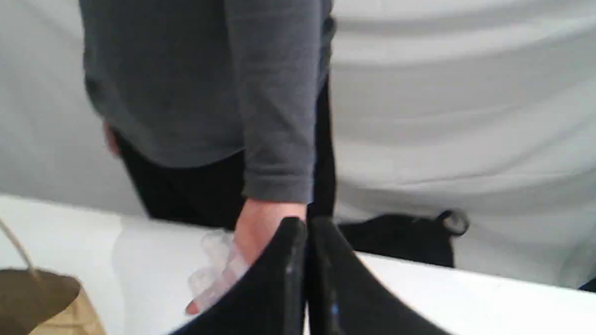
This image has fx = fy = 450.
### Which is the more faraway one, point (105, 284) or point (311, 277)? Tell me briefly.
point (105, 284)

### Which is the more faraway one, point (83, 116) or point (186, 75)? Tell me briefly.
point (83, 116)

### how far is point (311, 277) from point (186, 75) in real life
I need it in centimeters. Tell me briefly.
Estimated: 49.1 centimeters.

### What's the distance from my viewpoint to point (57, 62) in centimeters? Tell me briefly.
Point (57, 62) sits about 104.7 centimeters away.

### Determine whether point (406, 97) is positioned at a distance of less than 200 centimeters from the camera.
yes

